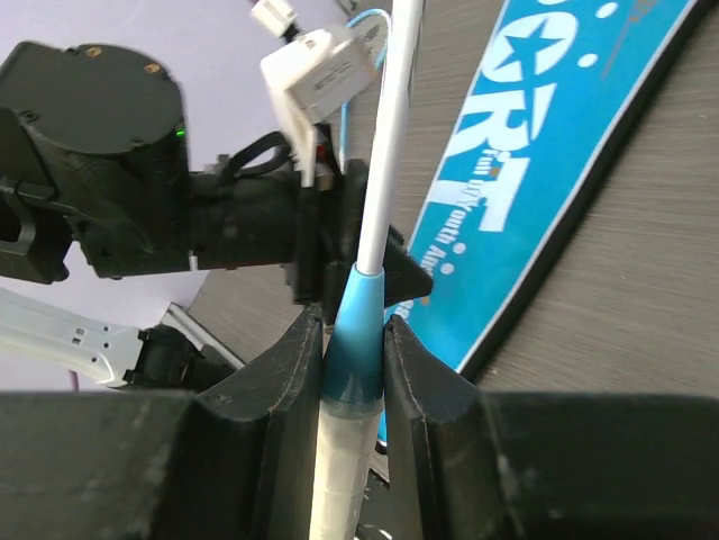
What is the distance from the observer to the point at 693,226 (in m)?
0.312

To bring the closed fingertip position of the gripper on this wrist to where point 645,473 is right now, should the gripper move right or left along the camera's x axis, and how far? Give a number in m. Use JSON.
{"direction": "right", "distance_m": 0.023}

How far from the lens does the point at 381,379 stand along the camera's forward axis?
0.434 ft

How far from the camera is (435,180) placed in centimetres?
48.5

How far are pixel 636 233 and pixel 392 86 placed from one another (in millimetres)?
315

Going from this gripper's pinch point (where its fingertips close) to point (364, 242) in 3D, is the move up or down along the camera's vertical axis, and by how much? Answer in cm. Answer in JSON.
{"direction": "up", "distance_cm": 2.5}

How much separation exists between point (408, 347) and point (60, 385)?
2.838ft

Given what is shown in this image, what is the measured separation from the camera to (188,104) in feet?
2.593

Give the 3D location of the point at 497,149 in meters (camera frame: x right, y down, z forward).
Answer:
(0.139, -0.123, 0.449)

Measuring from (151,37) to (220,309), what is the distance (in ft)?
1.543

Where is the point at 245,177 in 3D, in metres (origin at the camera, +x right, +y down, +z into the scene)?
(-0.063, -0.050, 0.239)

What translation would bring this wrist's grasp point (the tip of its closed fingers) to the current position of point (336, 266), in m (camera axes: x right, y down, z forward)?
(-0.011, -0.020, 0.094)

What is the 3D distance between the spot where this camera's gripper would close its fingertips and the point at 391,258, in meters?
0.122

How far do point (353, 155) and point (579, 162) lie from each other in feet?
1.125

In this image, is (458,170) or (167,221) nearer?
(167,221)

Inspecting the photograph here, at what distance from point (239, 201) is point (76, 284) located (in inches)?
26.35

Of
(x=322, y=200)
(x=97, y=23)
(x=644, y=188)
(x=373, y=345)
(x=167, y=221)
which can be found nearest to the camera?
(x=373, y=345)

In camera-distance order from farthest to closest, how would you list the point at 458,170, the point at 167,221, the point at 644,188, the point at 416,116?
1. the point at 416,116
2. the point at 458,170
3. the point at 644,188
4. the point at 167,221

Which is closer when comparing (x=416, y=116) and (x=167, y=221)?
(x=167, y=221)

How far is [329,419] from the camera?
135 mm

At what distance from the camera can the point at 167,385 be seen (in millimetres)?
516

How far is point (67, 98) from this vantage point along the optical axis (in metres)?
0.156

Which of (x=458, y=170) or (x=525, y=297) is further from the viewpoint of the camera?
(x=458, y=170)

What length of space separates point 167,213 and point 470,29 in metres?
0.538

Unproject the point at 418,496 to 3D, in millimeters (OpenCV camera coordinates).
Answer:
(8, 33, 64)

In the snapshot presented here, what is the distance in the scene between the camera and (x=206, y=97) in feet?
2.649

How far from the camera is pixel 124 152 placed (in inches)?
6.09
